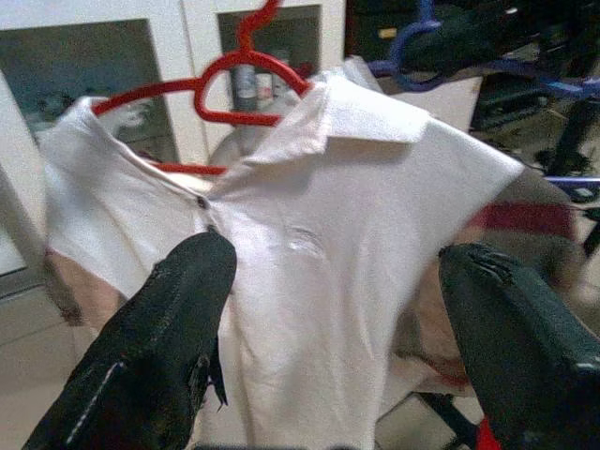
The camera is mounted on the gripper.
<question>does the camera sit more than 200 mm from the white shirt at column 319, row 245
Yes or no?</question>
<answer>Yes.</answer>
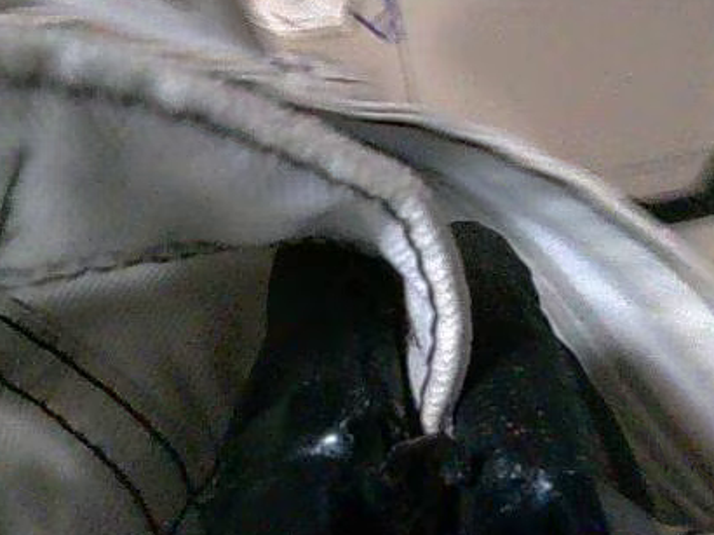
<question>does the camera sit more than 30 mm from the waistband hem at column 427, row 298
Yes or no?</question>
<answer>Yes.</answer>
